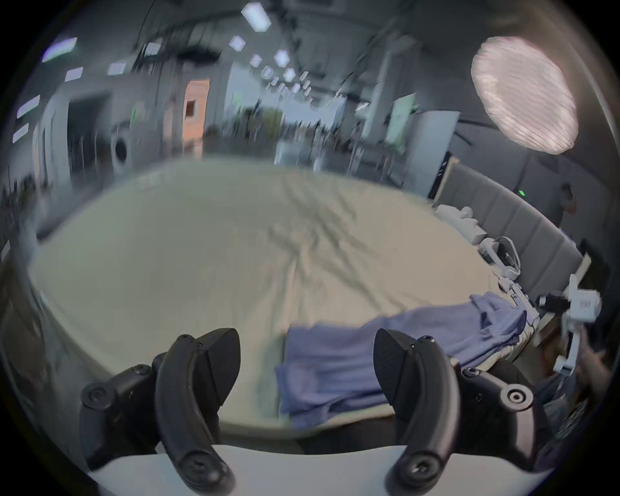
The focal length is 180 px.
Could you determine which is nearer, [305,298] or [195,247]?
[305,298]

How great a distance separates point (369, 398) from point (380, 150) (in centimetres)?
364.8

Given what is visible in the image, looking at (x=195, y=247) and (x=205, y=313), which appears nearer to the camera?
(x=205, y=313)

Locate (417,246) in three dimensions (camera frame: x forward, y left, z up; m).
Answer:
(0.495, -0.322, 0.008)

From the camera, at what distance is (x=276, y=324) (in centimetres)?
23.7

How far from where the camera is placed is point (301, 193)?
633mm

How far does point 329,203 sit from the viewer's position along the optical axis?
1.967 ft

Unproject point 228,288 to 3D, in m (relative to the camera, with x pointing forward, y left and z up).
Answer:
(0.266, 0.129, -0.063)

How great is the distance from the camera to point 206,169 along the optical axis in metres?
0.736

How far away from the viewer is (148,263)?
0.261 meters

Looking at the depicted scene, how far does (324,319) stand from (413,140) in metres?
4.208

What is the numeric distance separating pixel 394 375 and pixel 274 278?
25.2cm

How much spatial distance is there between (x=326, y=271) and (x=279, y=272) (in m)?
0.087

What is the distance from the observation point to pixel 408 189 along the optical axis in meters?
3.195

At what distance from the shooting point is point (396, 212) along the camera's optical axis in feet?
2.264

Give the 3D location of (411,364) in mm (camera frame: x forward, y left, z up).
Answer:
(61, -44, -50)

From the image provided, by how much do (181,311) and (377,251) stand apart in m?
0.417

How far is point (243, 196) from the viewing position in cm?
53.5

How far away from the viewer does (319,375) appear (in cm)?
18.8

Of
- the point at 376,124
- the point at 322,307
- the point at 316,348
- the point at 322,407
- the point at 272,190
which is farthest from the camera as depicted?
the point at 376,124

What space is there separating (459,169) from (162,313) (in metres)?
1.587

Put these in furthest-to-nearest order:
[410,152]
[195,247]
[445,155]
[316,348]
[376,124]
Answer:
[376,124]
[410,152]
[445,155]
[195,247]
[316,348]

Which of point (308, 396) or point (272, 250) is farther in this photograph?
point (272, 250)
